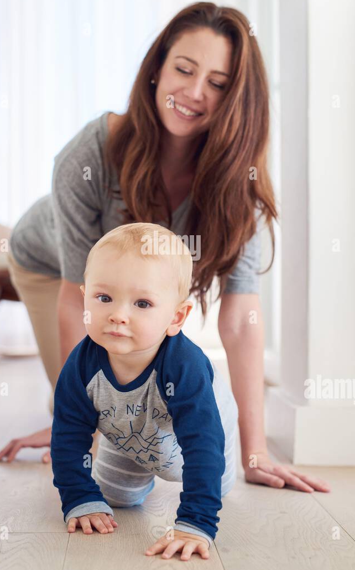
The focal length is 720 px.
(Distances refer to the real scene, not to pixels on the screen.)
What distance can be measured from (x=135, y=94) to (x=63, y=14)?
267 centimetres

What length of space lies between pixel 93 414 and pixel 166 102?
0.64 m

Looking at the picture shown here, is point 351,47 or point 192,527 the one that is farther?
point 351,47

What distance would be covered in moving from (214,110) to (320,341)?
0.53 metres

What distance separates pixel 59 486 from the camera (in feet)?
3.53

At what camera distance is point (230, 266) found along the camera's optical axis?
4.68ft

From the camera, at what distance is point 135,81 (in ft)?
4.76

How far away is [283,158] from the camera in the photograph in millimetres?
1718

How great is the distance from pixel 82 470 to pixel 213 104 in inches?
28.9

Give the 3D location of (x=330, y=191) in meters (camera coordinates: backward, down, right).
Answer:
(-1.51, -0.20, 0.32)

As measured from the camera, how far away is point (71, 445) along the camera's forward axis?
1.06 m

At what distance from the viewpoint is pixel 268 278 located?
3.18 meters

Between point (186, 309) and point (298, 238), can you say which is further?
point (298, 238)

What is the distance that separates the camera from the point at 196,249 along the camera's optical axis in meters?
1.44

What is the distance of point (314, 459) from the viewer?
1.52 metres

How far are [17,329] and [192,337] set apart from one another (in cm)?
94

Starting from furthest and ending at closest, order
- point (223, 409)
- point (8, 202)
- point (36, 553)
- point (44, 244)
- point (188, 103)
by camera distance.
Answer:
point (8, 202) > point (44, 244) > point (188, 103) > point (223, 409) > point (36, 553)

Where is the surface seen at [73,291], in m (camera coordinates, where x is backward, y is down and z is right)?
(-1.47, 0.01, -0.21)

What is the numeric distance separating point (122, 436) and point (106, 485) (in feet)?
0.42

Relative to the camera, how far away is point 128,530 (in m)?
1.07

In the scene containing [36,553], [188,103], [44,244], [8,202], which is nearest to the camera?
[36,553]

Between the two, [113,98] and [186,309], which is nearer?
[186,309]

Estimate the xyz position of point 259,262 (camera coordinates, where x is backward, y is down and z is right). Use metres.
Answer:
(-1.47, -0.05, 0.17)
